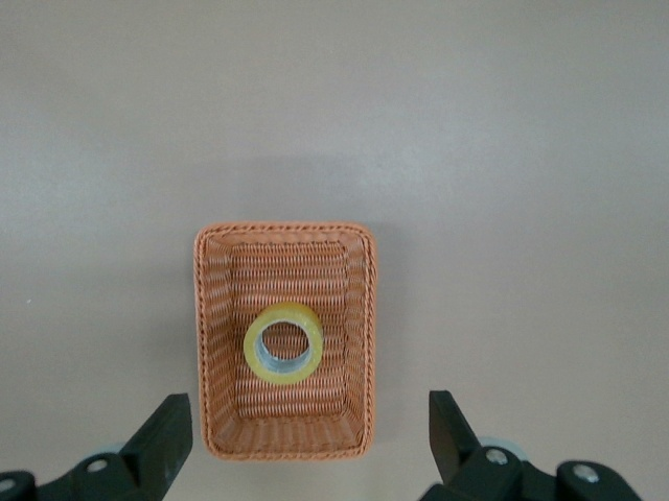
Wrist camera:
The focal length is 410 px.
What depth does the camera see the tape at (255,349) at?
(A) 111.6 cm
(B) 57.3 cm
B
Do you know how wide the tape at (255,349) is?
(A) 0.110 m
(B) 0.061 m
A
